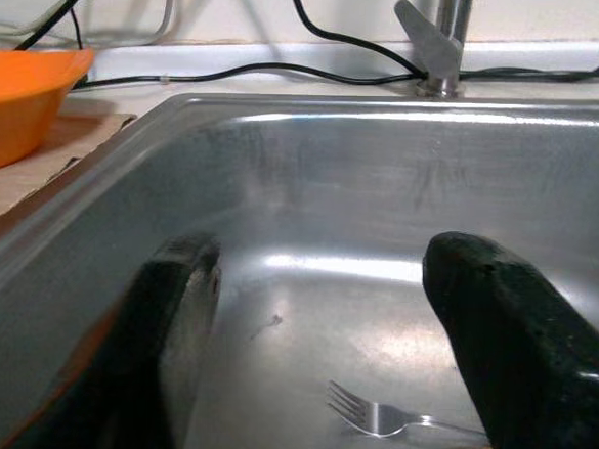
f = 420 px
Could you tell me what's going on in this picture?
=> Two dark gripper fingers reach over a metal sink with a utensil lying in it, with a faucet, some cables and a bowl-like container around the edges.
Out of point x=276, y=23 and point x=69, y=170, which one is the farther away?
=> Point x=276, y=23
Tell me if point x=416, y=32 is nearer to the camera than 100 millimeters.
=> No
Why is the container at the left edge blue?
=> It's not blue; it's orange.
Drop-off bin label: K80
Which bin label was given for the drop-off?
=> K80
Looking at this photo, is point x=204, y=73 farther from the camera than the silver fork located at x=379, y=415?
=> Yes
